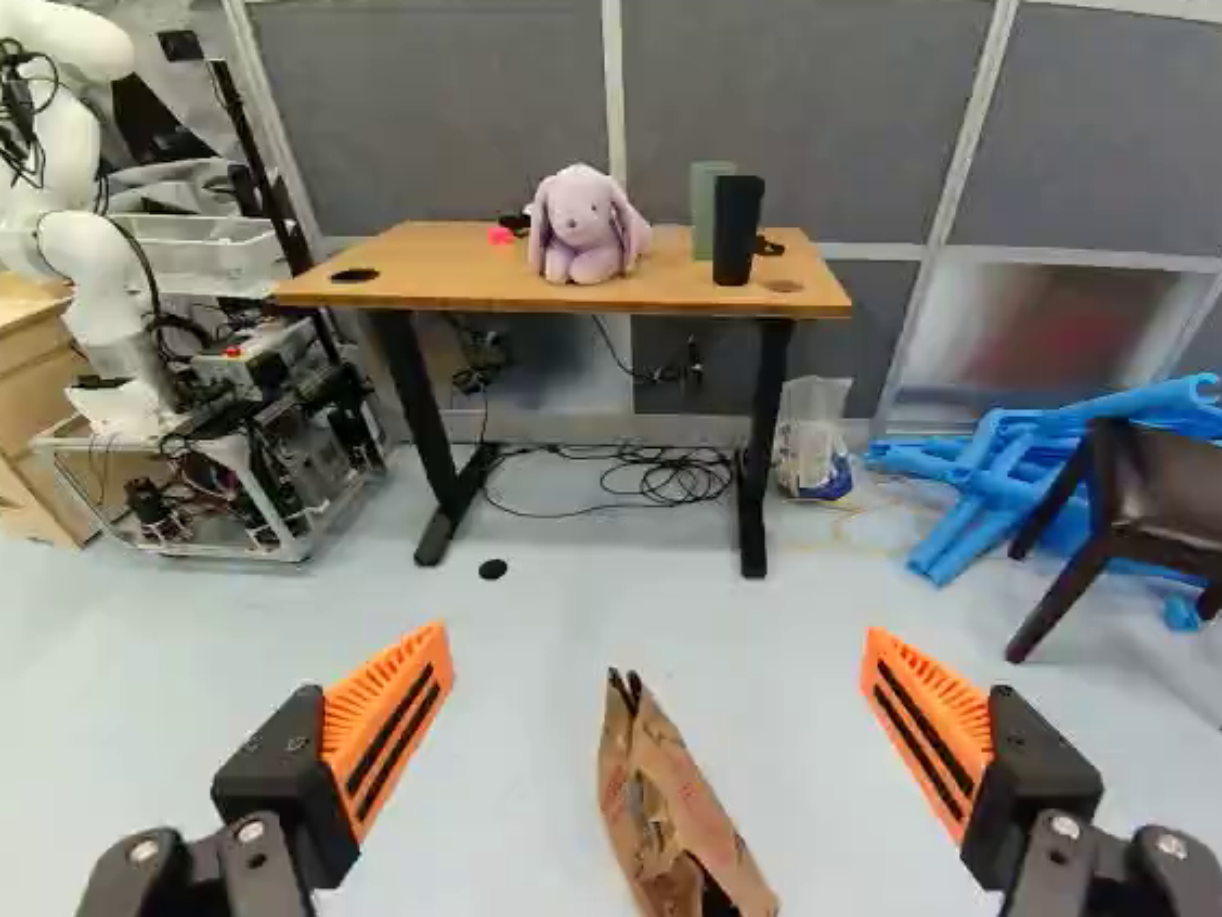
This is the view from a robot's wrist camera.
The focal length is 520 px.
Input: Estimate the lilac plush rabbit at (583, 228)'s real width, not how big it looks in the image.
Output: 20.9 cm
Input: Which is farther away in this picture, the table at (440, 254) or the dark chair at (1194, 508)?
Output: the table
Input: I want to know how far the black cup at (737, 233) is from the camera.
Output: 94.2 cm
